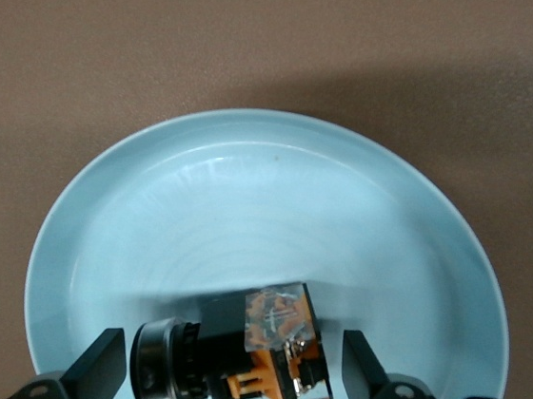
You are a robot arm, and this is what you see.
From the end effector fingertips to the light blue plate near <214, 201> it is 69 millimetres.
